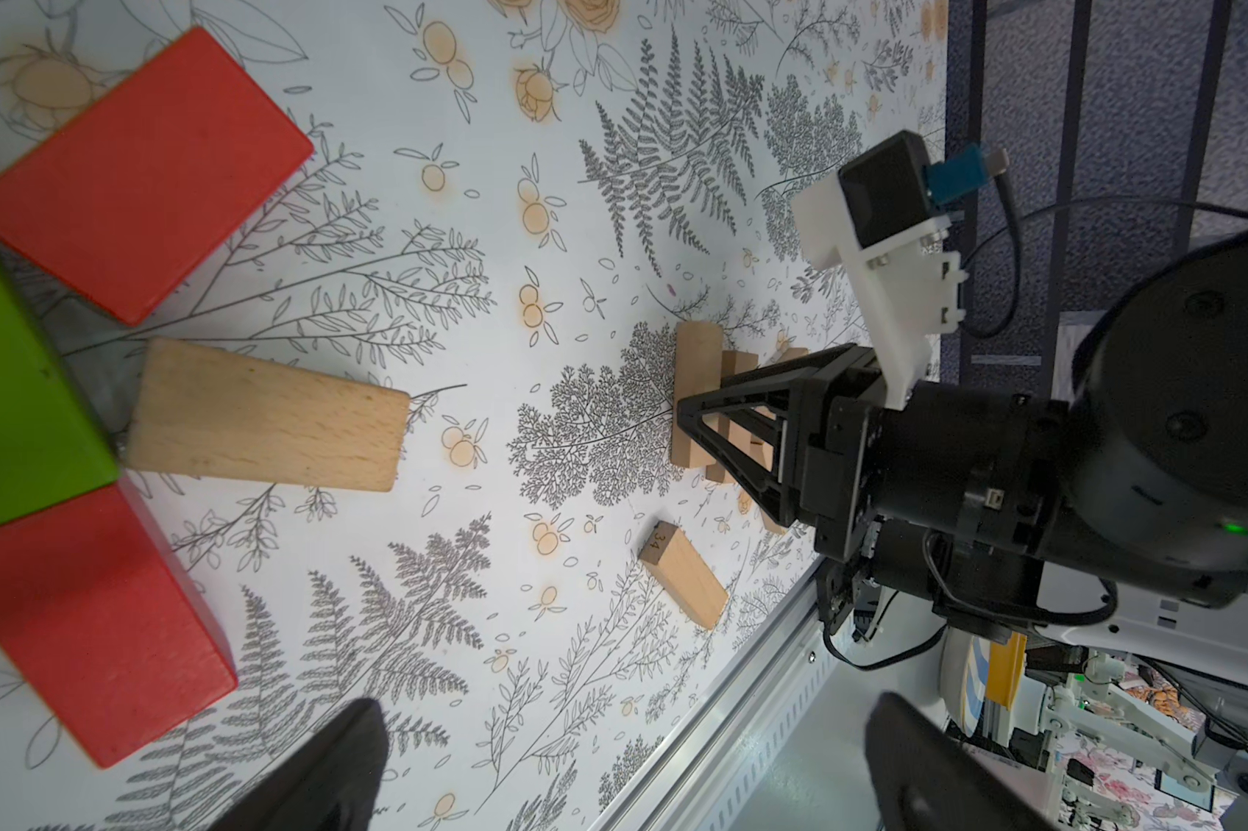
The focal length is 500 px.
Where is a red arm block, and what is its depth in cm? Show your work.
Pixel: (137, 188)
Edges: (46, 269), (249, 78)
Apparent size = √((249 − 46)² + (269 − 78)²) = 279 px
True size ≈ 5.7 cm
Distance from the camera = focal length × true size ÷ apparent size = 500 × 5.7 ÷ 279 = 10.2 cm
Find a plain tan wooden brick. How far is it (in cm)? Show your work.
Pixel: (231, 415)
Edges: (257, 479), (281, 364)
Apparent size = √((281 − 257)² + (479 − 364)²) = 117 px
True size ≈ 2.8 cm
Distance from the camera = focal length × true size ÷ apparent size = 500 × 2.8 ÷ 117 = 12.0 cm
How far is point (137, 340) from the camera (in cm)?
12.9
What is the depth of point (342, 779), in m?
0.082
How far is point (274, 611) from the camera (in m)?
0.158
